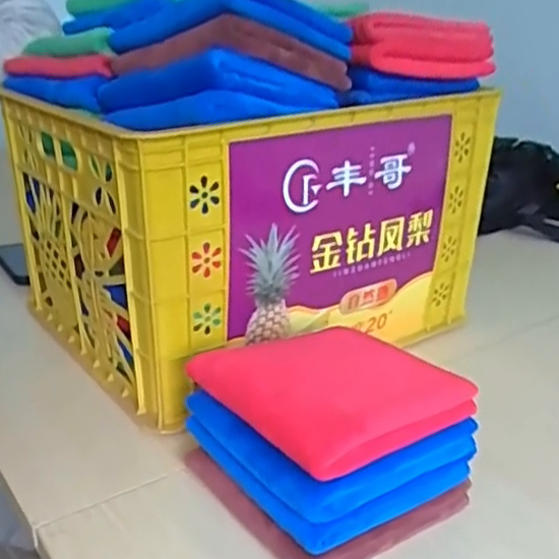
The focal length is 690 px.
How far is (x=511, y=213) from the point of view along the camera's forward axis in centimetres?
149.3

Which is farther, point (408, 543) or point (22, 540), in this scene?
point (22, 540)

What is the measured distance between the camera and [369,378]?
0.529 m

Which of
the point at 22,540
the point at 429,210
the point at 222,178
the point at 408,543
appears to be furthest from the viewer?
the point at 22,540

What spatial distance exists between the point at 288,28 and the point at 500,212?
0.971 meters

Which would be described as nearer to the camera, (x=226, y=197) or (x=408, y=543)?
(x=408, y=543)

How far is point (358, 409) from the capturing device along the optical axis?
0.492 meters

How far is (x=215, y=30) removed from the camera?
25.47 inches

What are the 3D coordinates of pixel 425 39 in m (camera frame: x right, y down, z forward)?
(0.162, -0.268, 0.794)

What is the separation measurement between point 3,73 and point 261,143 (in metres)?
0.432

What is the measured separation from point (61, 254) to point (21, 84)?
246 mm

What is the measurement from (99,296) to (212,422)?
243 millimetres

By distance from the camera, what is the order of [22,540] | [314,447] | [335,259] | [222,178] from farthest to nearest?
[22,540] > [335,259] > [222,178] > [314,447]

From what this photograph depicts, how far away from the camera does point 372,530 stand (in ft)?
1.669

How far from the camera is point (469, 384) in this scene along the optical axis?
555mm

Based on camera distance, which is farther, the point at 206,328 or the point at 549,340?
the point at 549,340

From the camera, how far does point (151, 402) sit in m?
0.667

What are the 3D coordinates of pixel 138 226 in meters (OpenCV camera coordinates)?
(-0.123, -0.047, 0.600)

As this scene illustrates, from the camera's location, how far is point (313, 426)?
47.8 cm

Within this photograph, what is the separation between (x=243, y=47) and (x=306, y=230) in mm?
184

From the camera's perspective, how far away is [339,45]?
0.741m

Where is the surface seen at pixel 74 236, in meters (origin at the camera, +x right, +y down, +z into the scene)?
(-0.224, -0.047, 0.745)

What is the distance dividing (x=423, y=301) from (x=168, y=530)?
46.8 centimetres
